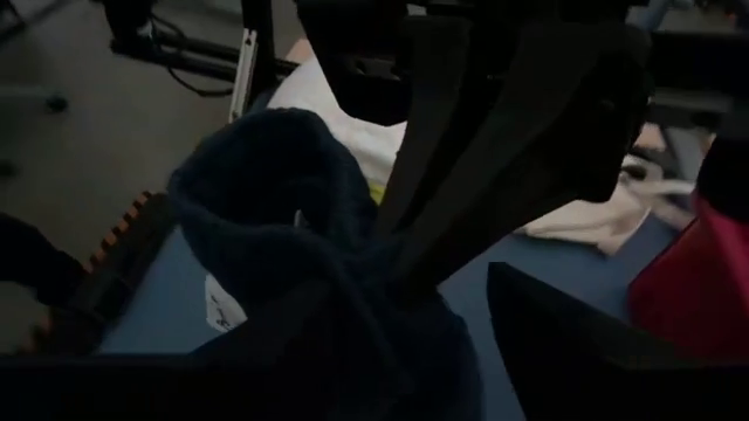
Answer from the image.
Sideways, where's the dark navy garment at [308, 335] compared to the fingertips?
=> 24 millimetres to the left
